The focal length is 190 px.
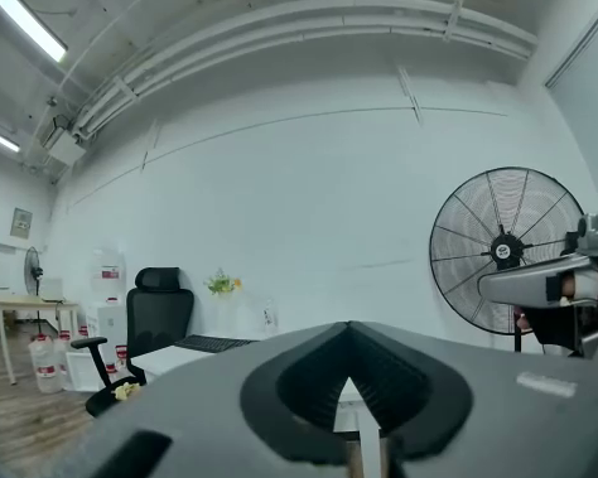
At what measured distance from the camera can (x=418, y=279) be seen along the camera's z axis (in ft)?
2.894

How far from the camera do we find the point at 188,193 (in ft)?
4.504

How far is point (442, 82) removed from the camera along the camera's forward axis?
1022mm

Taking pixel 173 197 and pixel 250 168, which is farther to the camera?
pixel 173 197

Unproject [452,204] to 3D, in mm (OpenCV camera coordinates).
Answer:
(794, -179, 786)

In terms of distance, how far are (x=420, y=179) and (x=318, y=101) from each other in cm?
95.4

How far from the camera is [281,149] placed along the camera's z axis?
123.0 cm

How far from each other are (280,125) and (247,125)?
0.918 ft

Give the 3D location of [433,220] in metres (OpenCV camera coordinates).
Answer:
(0.757, -0.107, 0.907)

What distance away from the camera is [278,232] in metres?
1.128

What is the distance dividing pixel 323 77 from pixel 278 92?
399 mm

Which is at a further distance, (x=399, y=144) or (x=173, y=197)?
(x=173, y=197)

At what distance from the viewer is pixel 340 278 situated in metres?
0.994

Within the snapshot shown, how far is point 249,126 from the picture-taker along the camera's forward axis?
53.11 inches

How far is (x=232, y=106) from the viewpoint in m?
1.452

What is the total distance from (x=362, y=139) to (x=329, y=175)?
1.135 feet

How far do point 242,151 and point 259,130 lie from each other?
206 mm

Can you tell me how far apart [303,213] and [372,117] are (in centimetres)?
83.9

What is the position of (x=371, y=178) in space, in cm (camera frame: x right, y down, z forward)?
(42.3, -36.4, 104.0)

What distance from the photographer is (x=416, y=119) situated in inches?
40.50

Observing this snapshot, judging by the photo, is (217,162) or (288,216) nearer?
(288,216)
